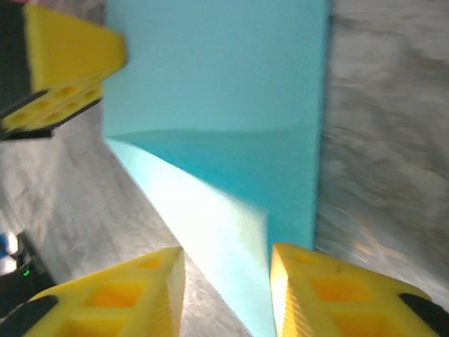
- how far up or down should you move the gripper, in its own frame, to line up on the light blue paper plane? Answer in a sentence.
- Move 2.4 cm up.
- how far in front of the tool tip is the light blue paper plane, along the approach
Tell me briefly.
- Approx. 6.2 cm.
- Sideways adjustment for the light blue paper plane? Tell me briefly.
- Something like 0.6 cm left.
